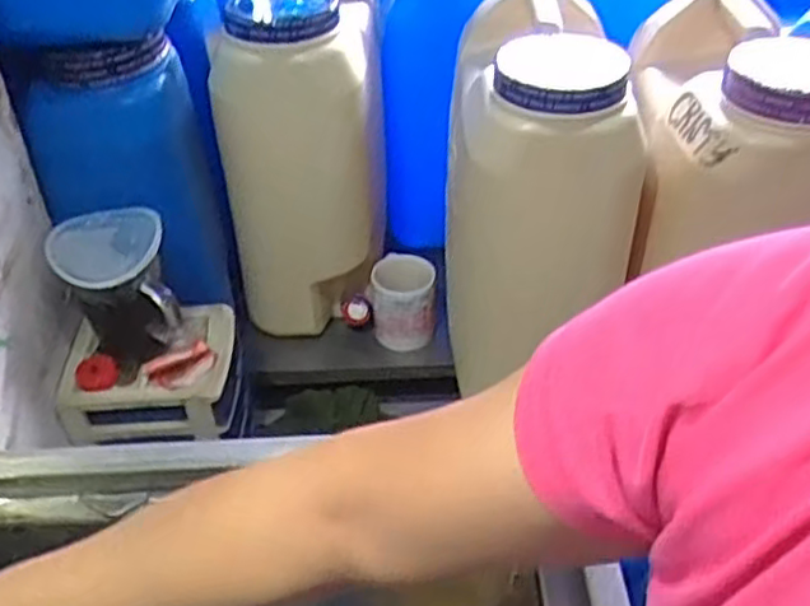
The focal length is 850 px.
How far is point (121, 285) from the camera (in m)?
0.775
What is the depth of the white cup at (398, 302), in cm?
107.9
